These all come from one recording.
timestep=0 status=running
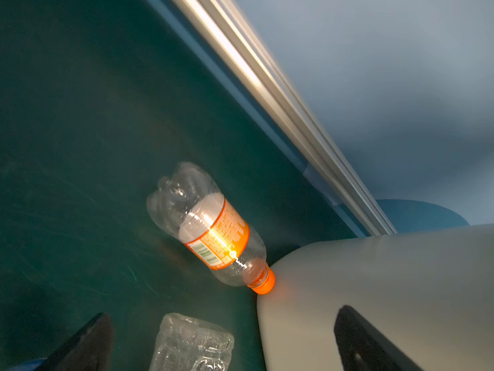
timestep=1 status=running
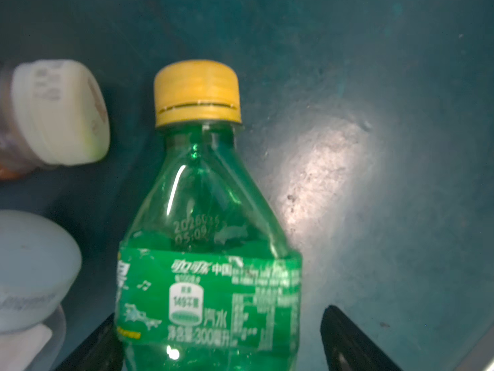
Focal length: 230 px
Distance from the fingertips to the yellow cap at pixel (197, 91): 82 mm.
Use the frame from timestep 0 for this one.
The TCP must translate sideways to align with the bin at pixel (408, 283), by 142 mm to the right.
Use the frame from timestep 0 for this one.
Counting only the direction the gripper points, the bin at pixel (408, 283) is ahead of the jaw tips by 57 mm.
